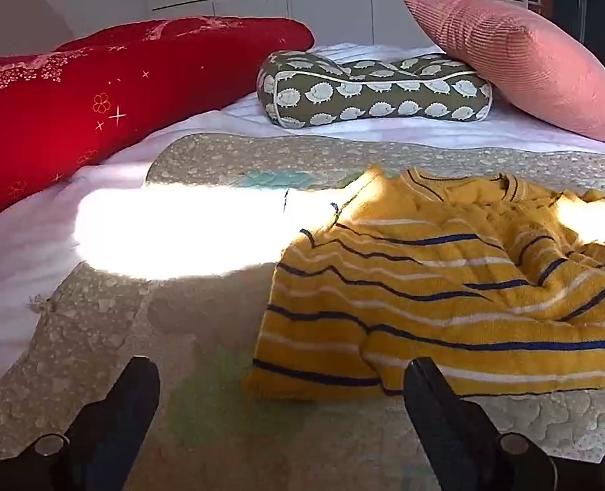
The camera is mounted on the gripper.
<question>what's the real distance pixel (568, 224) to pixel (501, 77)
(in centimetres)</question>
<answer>~32.8 cm</answer>
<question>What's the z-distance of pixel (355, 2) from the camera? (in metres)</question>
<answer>~1.855 m</answer>
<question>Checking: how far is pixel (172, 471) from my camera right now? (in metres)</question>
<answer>~0.205 m</answer>
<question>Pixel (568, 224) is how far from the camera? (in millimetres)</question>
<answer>~339 mm</answer>
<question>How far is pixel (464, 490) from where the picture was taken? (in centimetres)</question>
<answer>~6.7 cm</answer>
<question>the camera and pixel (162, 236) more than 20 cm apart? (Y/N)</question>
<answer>Y</answer>
